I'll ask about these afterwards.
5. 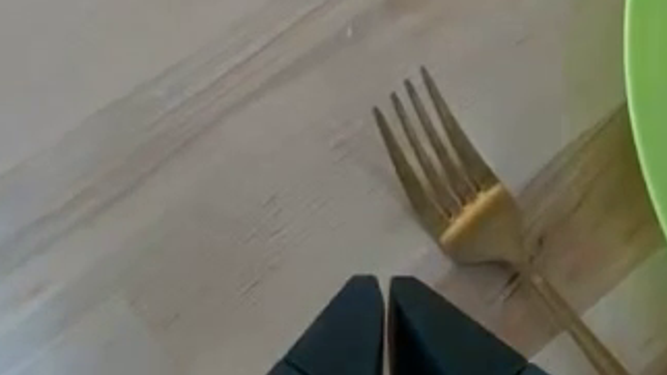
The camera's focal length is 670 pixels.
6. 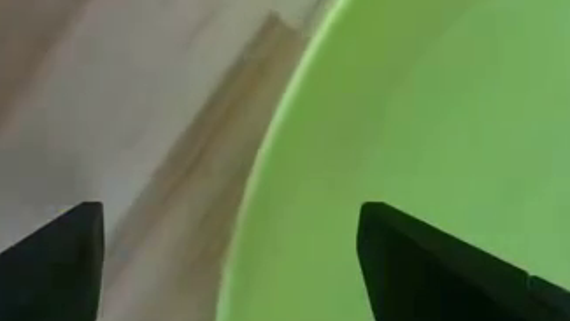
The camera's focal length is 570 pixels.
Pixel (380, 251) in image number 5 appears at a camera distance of 189 millimetres.
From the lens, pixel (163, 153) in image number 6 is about 111 millimetres away.
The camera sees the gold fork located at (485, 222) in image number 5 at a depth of 195 millimetres.
